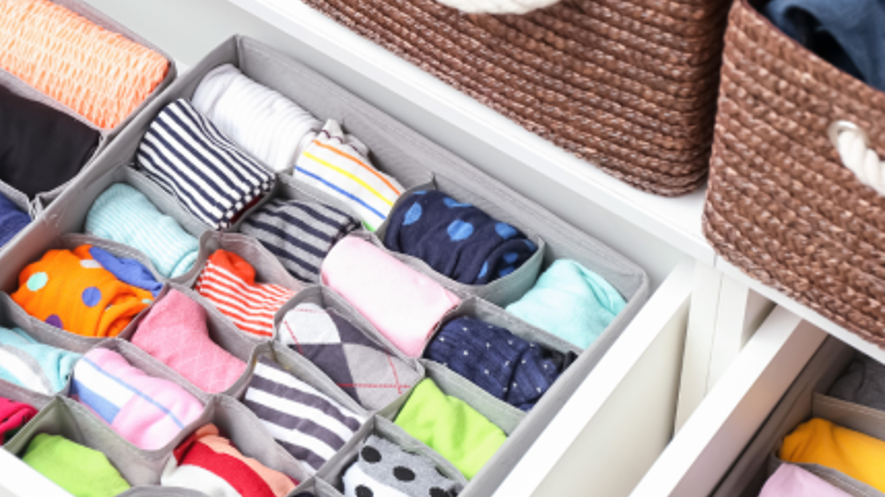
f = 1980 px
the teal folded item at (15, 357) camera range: 1.09 meters.
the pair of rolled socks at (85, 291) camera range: 1.11 meters.
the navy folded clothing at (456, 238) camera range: 1.10 meters.
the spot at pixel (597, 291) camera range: 1.09 meters.
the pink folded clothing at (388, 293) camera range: 1.09 meters.
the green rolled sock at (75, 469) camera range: 1.05 meters.
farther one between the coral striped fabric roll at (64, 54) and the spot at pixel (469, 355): The coral striped fabric roll at (64, 54).
